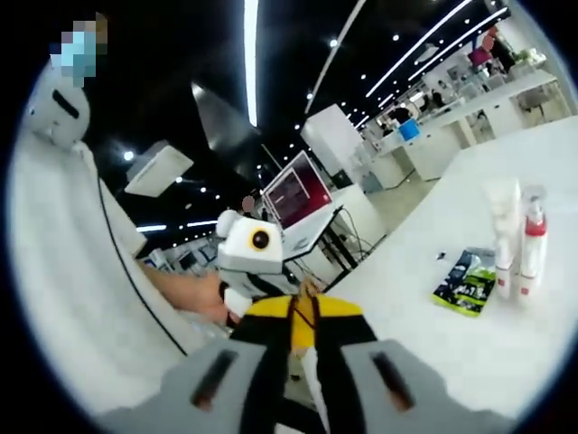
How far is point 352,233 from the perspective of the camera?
208.5cm

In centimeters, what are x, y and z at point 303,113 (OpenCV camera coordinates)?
(4.4, -254.5, 442.7)

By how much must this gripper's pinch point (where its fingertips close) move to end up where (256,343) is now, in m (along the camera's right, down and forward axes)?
(-0.029, -0.005, -0.069)

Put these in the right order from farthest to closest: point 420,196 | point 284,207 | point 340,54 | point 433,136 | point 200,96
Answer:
1. point 340,54
2. point 420,196
3. point 433,136
4. point 284,207
5. point 200,96

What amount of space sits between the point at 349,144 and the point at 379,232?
9.831 ft

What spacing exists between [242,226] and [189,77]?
2.41 metres

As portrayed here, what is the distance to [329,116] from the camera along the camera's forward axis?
4.43 m

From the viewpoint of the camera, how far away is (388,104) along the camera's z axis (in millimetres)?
4498

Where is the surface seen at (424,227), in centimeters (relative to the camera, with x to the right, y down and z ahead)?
(38.3, 4.8, 50.6)

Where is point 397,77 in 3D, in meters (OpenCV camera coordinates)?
(2.786, -3.928, 3.951)

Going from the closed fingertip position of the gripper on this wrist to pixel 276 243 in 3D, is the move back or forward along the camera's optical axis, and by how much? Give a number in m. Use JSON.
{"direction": "forward", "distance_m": 0.092}

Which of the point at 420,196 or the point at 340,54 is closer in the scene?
the point at 420,196

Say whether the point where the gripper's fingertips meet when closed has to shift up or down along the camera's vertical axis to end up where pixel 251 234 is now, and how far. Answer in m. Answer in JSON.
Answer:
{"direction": "up", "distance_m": 0.030}

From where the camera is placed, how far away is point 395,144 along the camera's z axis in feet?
9.49

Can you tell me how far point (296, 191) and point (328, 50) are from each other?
321.2cm

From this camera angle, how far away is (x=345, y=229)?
2.15 meters

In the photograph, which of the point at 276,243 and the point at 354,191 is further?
the point at 354,191

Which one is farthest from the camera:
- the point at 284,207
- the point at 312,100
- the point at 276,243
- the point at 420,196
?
the point at 312,100

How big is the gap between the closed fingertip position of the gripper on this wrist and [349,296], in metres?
0.42

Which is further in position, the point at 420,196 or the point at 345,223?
the point at 420,196

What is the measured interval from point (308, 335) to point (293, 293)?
0.205 ft

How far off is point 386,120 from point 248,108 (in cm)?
374.9

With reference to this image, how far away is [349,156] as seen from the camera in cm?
441.5

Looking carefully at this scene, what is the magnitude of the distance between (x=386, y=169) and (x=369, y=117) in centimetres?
233.9

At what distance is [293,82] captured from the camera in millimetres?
3006

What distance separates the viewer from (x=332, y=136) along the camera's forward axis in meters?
4.41

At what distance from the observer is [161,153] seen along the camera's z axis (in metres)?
1.79
